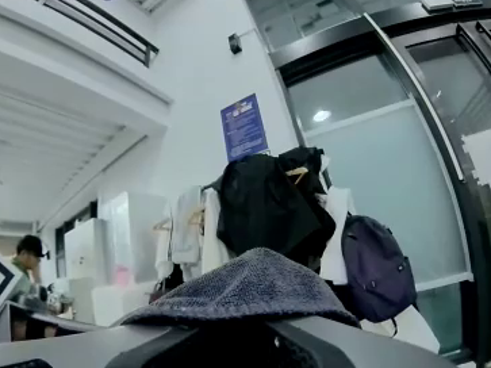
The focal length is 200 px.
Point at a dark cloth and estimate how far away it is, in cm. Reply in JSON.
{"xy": [267, 210], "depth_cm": 75.4}
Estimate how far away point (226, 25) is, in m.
1.57
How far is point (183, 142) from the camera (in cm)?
163.0
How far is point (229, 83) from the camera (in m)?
1.46
